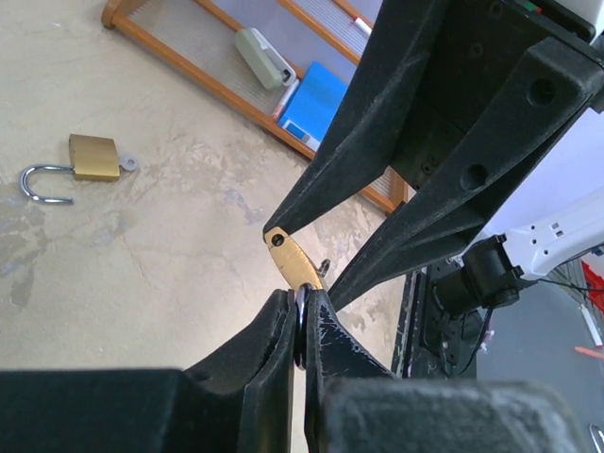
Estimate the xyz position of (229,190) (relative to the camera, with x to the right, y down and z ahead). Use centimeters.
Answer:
(-8.8, -4.5, 50.6)

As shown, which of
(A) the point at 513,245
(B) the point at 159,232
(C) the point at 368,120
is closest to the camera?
(C) the point at 368,120

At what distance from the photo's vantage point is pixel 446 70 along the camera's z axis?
0.154 metres

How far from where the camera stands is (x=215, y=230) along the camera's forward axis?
1.519 ft

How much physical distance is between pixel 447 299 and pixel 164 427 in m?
0.604

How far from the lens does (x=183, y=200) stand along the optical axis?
0.460 metres

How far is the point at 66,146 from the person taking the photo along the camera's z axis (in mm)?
416

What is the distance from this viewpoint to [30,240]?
1.161ft

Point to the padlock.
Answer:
(293, 261)

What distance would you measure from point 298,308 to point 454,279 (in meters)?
0.512

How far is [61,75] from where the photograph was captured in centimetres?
45.7

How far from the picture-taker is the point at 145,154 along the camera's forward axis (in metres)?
0.465

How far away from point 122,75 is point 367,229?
1.274ft

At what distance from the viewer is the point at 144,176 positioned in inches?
17.68

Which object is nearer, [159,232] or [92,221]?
[92,221]

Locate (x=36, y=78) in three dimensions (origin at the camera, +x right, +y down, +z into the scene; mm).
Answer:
(-277, -154, 437)

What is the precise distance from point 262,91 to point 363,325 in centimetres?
37.9

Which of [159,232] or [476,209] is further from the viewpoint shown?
[159,232]
